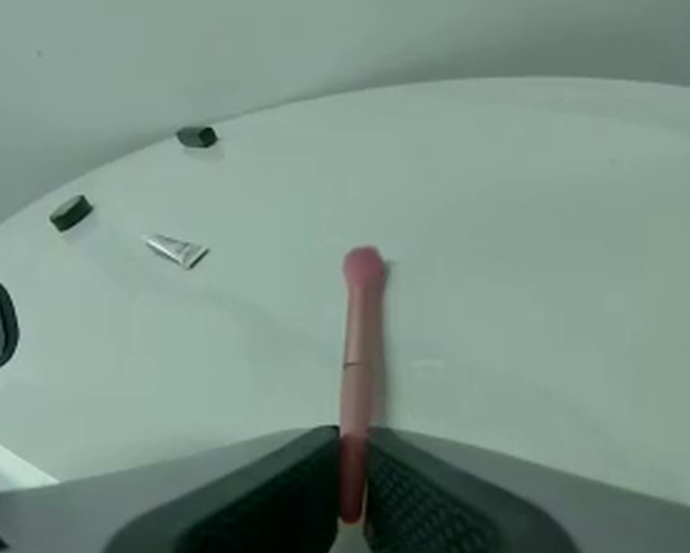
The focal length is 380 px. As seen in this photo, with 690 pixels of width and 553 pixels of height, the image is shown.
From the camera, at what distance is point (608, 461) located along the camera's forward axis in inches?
3.71

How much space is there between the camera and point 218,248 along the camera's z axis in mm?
247

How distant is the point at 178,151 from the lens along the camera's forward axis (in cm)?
45.7

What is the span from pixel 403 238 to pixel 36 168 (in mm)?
864

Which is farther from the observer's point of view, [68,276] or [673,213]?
[68,276]

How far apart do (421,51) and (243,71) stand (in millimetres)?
230

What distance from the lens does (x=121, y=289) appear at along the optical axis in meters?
0.249

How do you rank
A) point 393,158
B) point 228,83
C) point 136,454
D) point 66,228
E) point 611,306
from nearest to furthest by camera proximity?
1. point 611,306
2. point 136,454
3. point 393,158
4. point 66,228
5. point 228,83

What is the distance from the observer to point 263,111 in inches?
18.54

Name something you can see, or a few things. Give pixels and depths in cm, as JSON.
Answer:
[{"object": "pink makeup stick", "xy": [361, 344], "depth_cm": 14.8}]

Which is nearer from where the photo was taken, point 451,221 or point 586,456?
point 586,456

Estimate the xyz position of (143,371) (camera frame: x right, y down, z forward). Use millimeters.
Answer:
(-104, 50, 182)

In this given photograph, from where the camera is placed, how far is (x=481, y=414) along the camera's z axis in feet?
0.392

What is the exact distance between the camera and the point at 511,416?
11.5cm

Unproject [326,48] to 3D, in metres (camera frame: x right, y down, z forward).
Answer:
(-0.024, -0.270, 0.403)

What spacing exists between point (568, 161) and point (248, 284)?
8.06 inches

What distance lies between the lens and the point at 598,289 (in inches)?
5.40

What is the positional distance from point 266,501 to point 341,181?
0.221 metres
